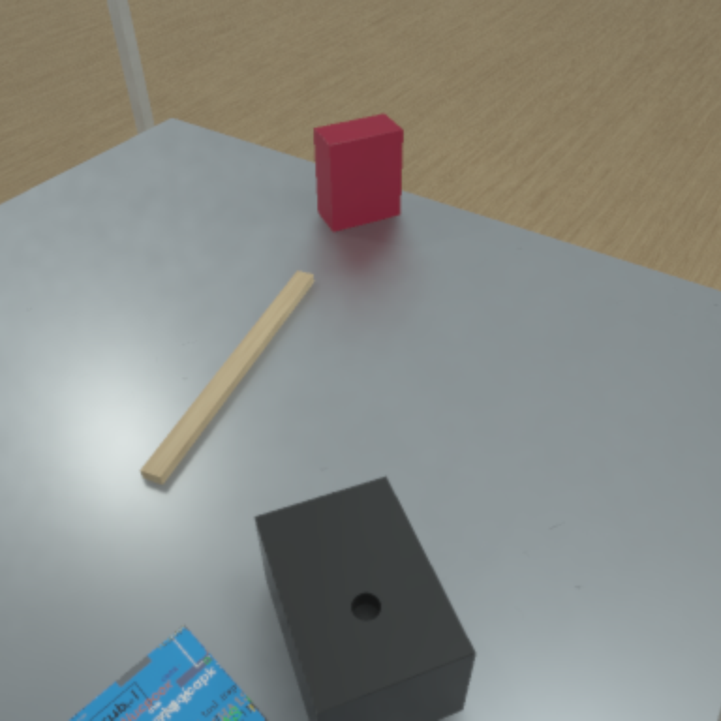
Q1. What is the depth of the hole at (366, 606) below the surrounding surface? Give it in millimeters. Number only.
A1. 10

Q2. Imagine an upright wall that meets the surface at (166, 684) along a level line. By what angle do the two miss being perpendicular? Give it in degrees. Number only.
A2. 0

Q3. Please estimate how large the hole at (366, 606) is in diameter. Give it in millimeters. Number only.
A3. 13

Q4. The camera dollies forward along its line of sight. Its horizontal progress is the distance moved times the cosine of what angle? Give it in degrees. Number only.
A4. 43

